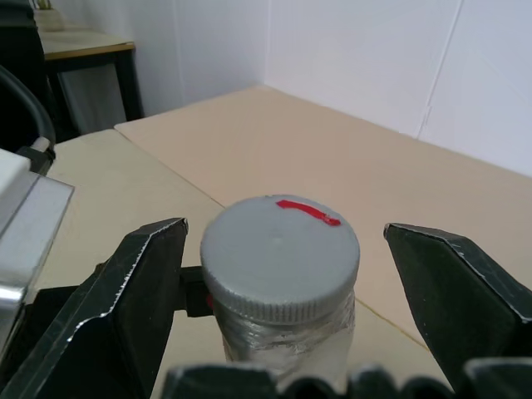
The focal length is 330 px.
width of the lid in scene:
4.2cm
